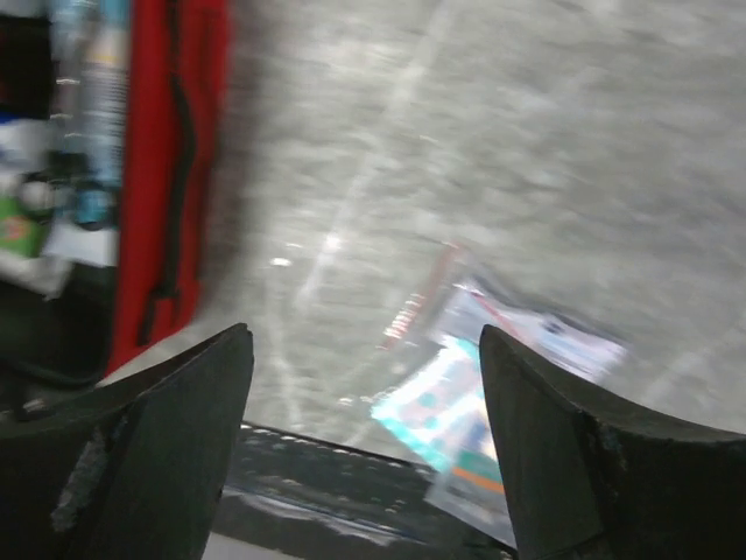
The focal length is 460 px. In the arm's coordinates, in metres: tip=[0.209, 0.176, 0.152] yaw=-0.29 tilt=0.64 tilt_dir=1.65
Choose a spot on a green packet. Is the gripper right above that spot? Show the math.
Green packet: at (21, 236)
Going straight down, the gripper lands at: (435, 244)
Offset right in the picture ≈ -0.273 m
Offset up in the picture ≈ 0.003 m
Picture right, in the arm's axes = (cos(yaw), sin(yaw)) = (cos(-0.29), sin(-0.29)) = (0.958, -0.286)
Picture up, in the arm's axes = (-sin(yaw), cos(yaw)) = (0.286, 0.958)
Move = offset right · picture right + offset up · picture up = -0.273 · (0.958, -0.286) + 0.003 · (0.286, 0.958) = (-0.261, 0.081) m
Goal = tip + move = (0.209, 0.176) + (-0.261, 0.081) = (-0.052, 0.257) m
Length of the move = √((-0.261)² + 0.081²) = 0.273 m
Lined up (within 0.02 m)? 0.273 ≥ 0.02, so no
